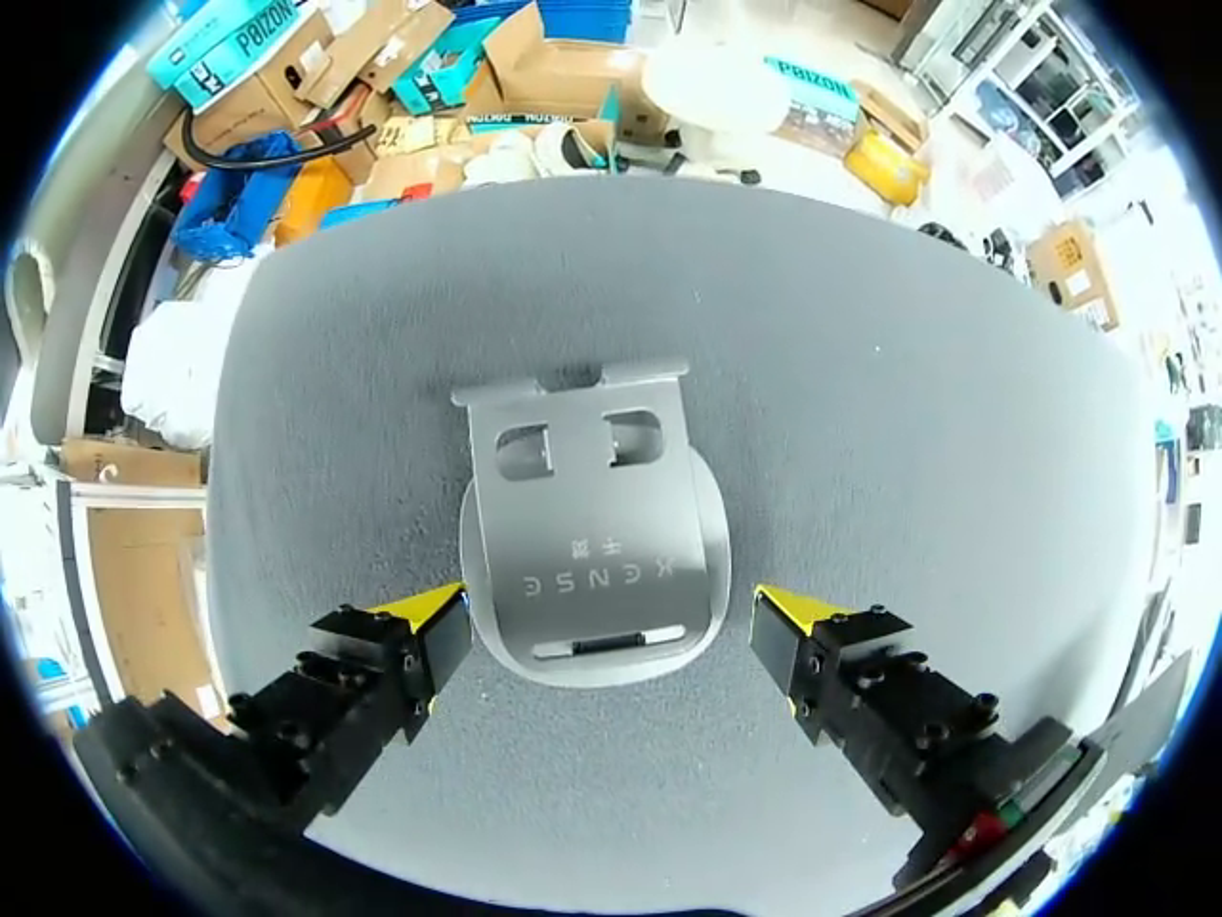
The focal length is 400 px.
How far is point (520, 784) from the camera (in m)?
0.11
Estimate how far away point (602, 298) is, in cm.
12.8
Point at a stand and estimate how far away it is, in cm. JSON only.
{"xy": [592, 516], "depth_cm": 10.3}
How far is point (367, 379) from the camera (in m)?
0.12
